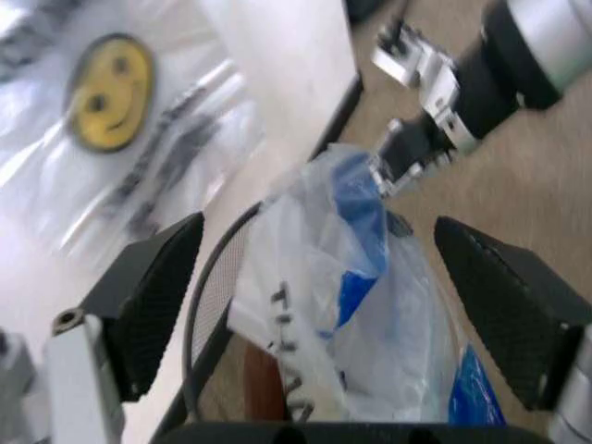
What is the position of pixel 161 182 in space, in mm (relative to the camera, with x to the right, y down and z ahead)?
(-192, -46, 436)

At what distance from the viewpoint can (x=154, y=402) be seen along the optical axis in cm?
53.7

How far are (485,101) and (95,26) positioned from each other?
1.327 ft

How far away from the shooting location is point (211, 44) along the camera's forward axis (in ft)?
1.343

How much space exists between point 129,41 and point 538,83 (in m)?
0.422

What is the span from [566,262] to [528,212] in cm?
8.2

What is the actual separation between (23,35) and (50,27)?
0.024m

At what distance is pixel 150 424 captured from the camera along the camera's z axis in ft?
1.780

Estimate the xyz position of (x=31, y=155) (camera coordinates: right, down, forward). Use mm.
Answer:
(-281, -55, 321)

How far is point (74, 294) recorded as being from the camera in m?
0.393

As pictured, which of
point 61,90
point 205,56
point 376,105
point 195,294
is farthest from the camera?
point 376,105

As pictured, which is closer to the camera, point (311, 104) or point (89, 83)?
point (89, 83)

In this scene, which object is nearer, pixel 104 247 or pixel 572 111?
pixel 104 247

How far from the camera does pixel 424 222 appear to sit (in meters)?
0.585

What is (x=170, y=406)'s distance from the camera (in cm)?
56.9

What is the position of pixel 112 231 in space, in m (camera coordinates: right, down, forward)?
(-0.235, 0.007, 0.389)

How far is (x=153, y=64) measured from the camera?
400 millimetres

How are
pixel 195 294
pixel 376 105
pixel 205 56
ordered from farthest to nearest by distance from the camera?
pixel 376 105, pixel 195 294, pixel 205 56

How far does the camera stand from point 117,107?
36.8cm

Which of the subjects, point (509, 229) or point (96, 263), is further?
point (509, 229)

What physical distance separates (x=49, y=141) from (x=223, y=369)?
0.439 m

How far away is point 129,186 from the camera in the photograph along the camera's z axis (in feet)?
1.295

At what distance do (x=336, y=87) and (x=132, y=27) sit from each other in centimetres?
49.5
